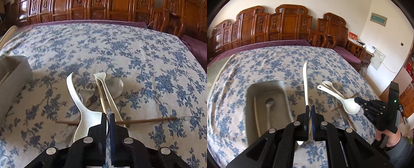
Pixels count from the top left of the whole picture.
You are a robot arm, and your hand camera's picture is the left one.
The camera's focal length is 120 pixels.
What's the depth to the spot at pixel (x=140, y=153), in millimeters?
around 61mm
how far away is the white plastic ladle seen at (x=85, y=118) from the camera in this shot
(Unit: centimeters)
around 15.9cm
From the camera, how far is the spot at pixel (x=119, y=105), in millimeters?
around 211mm
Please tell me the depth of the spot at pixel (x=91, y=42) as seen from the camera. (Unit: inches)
around 16.3in
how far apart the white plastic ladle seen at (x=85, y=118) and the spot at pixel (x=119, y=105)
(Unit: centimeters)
around 7.5cm
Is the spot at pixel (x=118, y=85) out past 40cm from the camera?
no
